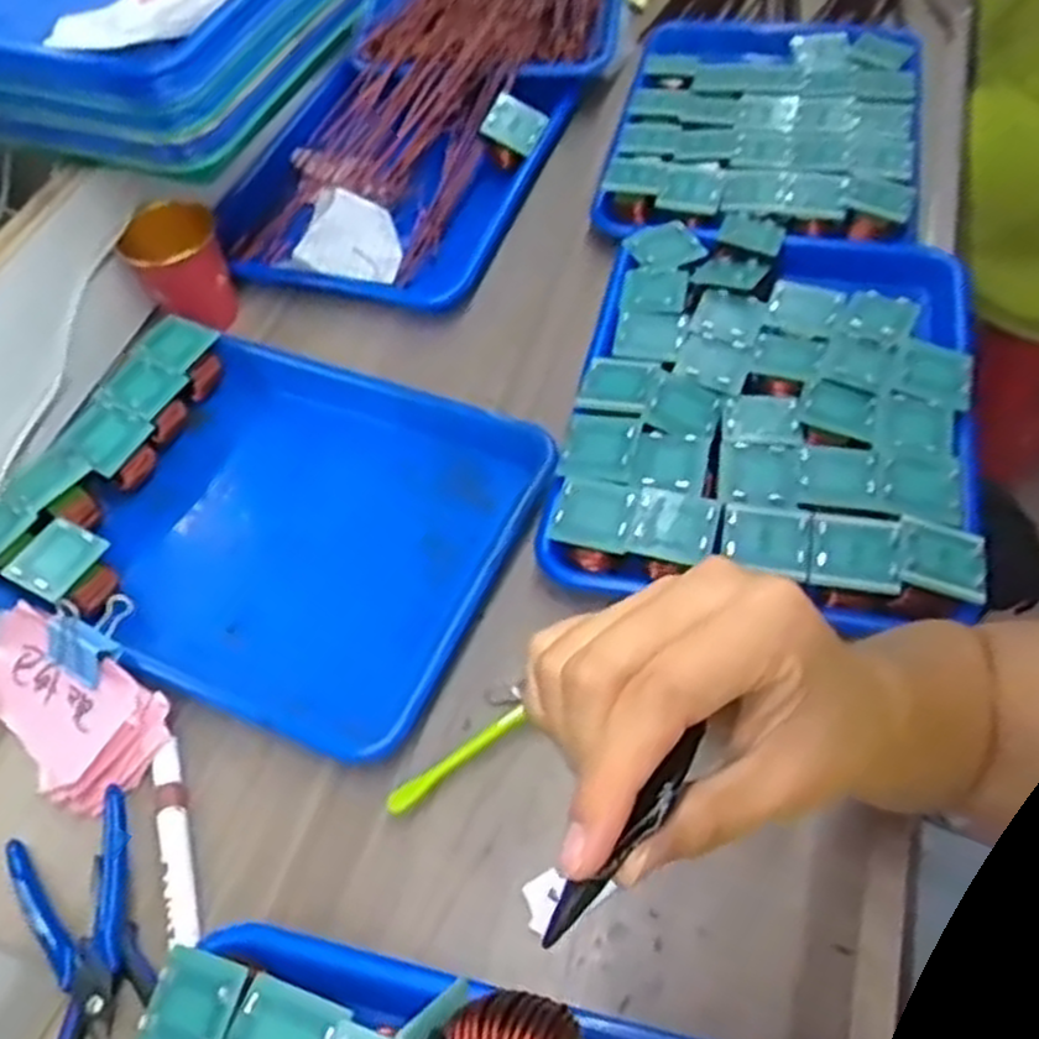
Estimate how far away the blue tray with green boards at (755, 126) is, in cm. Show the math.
Edge pixels: (596, 190), (917, 188)
Physical span ~ 26.9 cm
Span in pixels = sqrt((917 - 596)**2 + (190 - 188)**2) = 321 px
Focal length ~ 920 px
Distance = focal length * physical span / span in pixels = 920 * 26.9 / 321 = 77.1 cm
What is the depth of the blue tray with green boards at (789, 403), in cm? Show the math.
Edge pixels: (536, 539), (983, 539)
Physical span ~ 28.9 cm
Span in pixels = 983 - 536 = 447 px
Distance = focal length * physical span / span in pixels = 920 * 28.9 / 447 = 59.5 cm
